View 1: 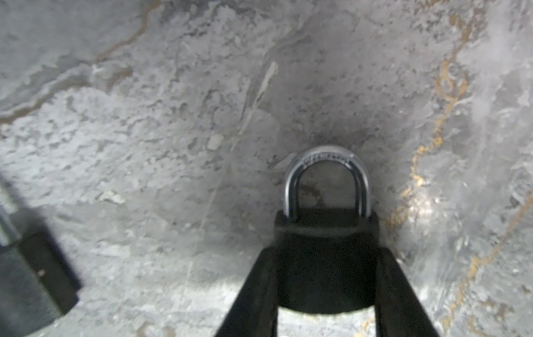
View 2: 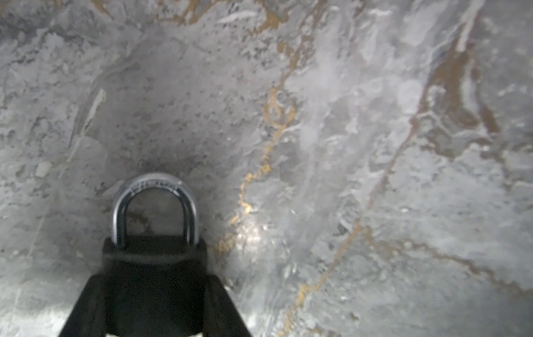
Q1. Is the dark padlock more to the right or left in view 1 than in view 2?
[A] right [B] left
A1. A

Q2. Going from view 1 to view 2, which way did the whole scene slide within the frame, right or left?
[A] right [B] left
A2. B

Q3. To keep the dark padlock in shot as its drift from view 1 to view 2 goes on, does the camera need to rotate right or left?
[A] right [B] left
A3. B

